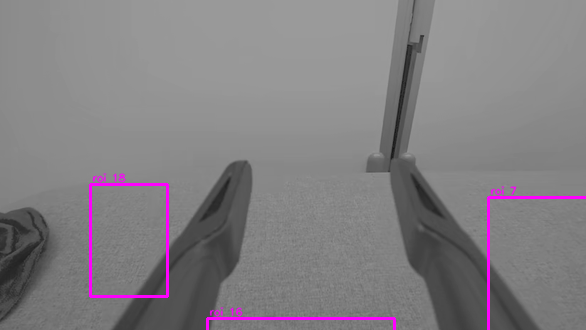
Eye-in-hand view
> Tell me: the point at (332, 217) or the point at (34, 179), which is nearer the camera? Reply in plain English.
That would be the point at (332, 217).
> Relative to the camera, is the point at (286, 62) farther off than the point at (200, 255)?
Yes.
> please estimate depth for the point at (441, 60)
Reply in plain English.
About 68.2cm.
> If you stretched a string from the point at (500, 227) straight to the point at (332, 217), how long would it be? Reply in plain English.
Just about 17.3cm.
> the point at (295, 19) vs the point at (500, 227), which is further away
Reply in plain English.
The point at (295, 19) sits farther back.
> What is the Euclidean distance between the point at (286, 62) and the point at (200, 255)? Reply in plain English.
Around 64.0cm, point to point.
